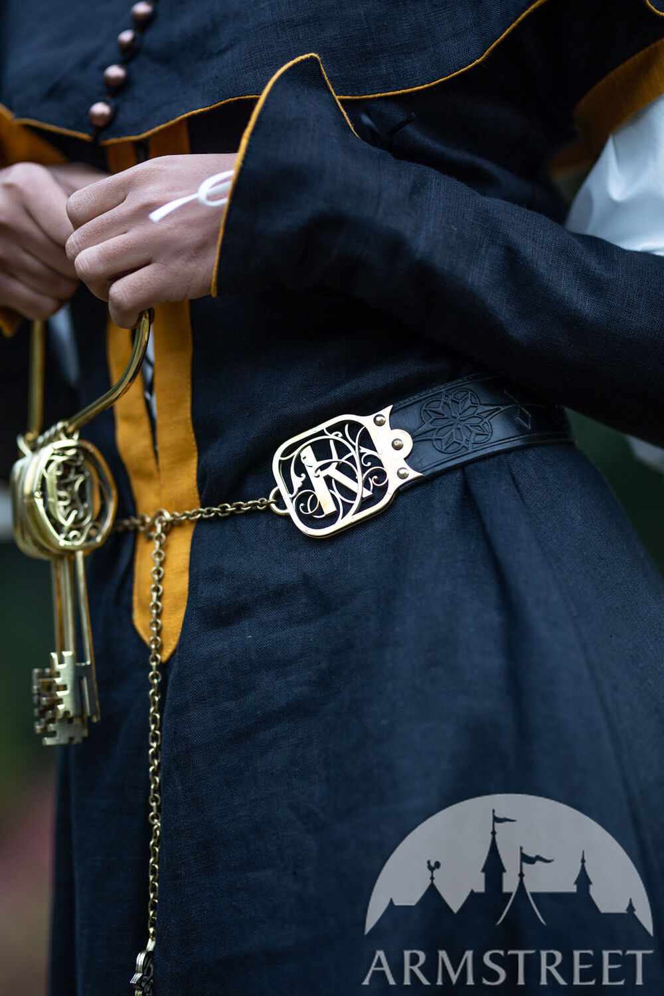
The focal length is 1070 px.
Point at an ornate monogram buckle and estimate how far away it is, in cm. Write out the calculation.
Pixel: (341, 472)
Opposite edges: (286, 502), (409, 436)
Span in the image = √((409 − 286)² + (502 − 436)²) = 140 px
Physical span ≈ 8.9 cm
Depth = focal length × physical span ÷ span in the image = 1070 × 8.9 ÷ 140 = 68.0 cm
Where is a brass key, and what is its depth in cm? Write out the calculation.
Pixel: (64, 539)
Opposite edges: (40, 324), (61, 742)
Span in the image = √((61 − 40)² + (742 − 324)²) = 419 px
Physical span ≈ 30.5 cm
Depth = focal length × physical span ÷ span in the image = 1070 × 30.5 ÷ 419 = 77.9 cm
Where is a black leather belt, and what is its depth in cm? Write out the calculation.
Pixel: (406, 448)
Opposite edges: (272, 496), (558, 406)
Span in the image = √((558 − 272)² + (496 − 406)²) = 300 px
Physical span ≈ 19.3 cm
Depth = focal length × physical span ÷ span in the image = 1070 × 19.3 ÷ 300 = 68.8 cm
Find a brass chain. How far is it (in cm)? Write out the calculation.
Pixel: (157, 593)
Opposite edges: (149, 939), (184, 513)
Span in the image = √((184 − 149)² + (939 − 513)²) = 427 px
Physical span ≈ 30.1 cm
Depth = focal length × physical span ÷ span in the image = 1070 × 30.1 ÷ 427 = 75.4 cm
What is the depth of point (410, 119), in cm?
69.4
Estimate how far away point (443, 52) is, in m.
0.701
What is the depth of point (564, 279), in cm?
66.8
